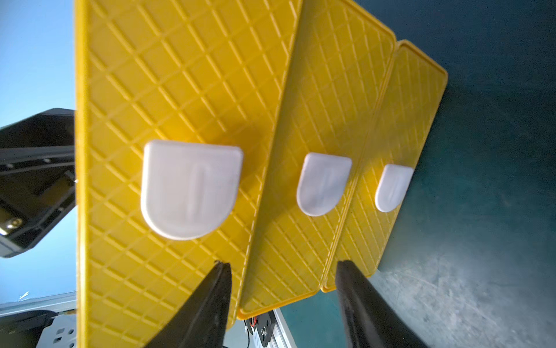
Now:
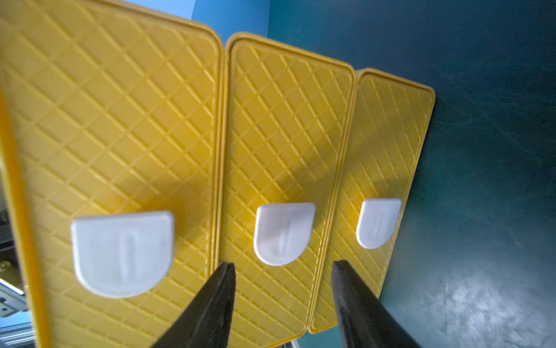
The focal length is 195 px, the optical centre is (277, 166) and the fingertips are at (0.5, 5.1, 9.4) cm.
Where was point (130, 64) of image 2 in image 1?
out of view
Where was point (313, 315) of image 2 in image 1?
[327, 274]
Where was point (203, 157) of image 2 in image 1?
[271, 98]
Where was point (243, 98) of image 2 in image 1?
[308, 42]
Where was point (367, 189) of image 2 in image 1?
[387, 156]
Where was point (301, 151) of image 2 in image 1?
[344, 108]
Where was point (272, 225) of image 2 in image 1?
[316, 173]
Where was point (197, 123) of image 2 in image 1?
[273, 59]
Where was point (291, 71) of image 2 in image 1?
[349, 26]
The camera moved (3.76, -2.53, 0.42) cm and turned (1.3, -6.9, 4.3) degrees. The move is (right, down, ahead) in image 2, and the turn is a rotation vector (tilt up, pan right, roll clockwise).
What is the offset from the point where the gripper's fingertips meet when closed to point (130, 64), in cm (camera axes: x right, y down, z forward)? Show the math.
Same point in image 1: out of view, so can't triangulate
Depth by eye ≈ 7.5 cm
Right of the camera ≈ -5.7 cm
Down from the camera ≈ -3.7 cm
Offset = (right, down, depth) - fingertips = (-5.7, -3.7, 7.5) - (0.5, 5.1, 9.4) = (-6.2, -8.8, -1.9) cm
Between the fingers? no
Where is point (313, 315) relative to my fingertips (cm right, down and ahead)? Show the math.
Same point in image 1: (327, 274)
Lens distortion: small
With the camera's turn undone = (327, 274) rotated by (-1.3, 6.9, -4.3) degrees = (363, 279)
Shift in x = 363 - 313 = 50 px
Pixels from centre = 363 - 277 = 86 px
Depth = (focal length · move right - pixels from centre · move ahead) / shift = (195 · 3.76 - 86 · 0.42) / 50 = (733.2 - 36.12) / 50 = 697.08 / 50 = 13.9 cm
Right of the camera ≈ 2.6 cm
Down from the camera ≈ 9.9 cm
Offset = (right, down, depth) - fingertips = (2.6, 9.9, 13.9) - (0.5, 5.1, 9.4) = (2.1, 4.8, 4.5) cm
Between the fingers? no
